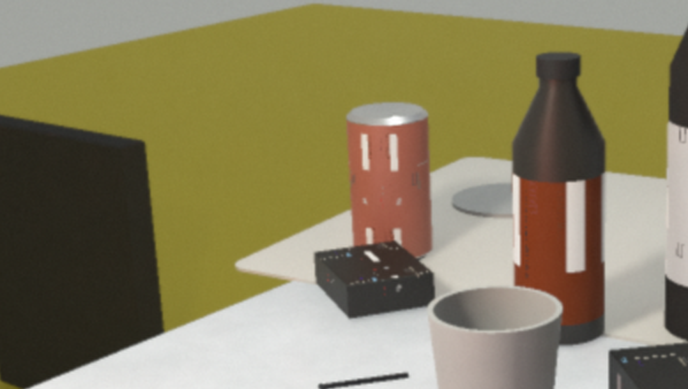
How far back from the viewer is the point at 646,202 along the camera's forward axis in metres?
1.315

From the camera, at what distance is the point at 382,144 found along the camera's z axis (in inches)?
45.27

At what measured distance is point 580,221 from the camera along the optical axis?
0.970 m

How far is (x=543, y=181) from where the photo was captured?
96.4 cm

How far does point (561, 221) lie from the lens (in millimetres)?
968

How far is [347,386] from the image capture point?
952 millimetres

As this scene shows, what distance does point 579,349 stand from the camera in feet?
3.256

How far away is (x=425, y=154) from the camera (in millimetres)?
1170
